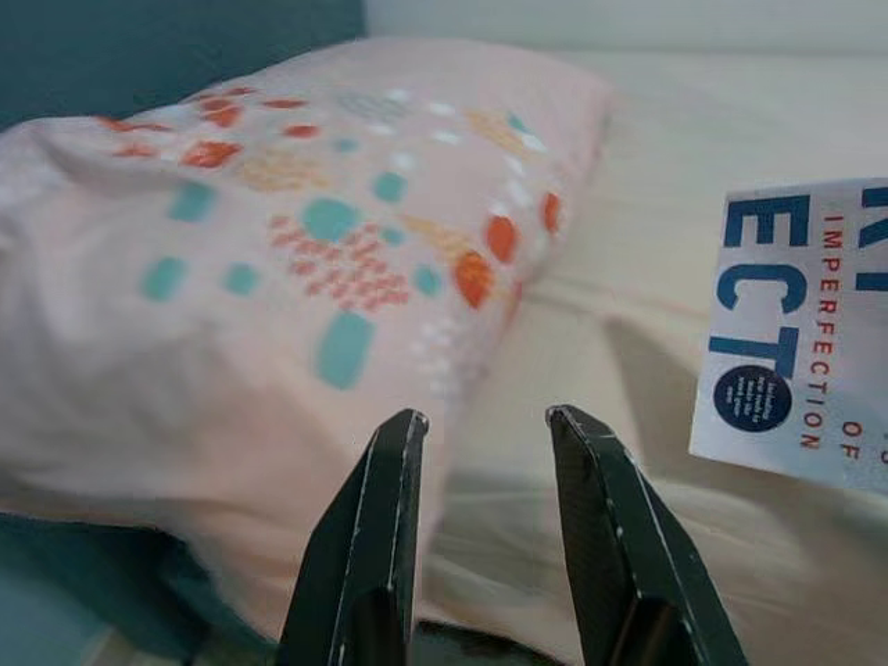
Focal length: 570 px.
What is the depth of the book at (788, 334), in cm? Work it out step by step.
Real span ≈ 14.3 cm
Opposite edges: (788, 186), (788, 475)
Span in the image = 475 - 186 = 289 px
Depth = focal length · real span / span in the image = 570 · 14.3 / 289 = 28.2 cm
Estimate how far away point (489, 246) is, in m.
0.348
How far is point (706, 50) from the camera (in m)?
0.906
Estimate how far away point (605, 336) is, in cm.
40.6
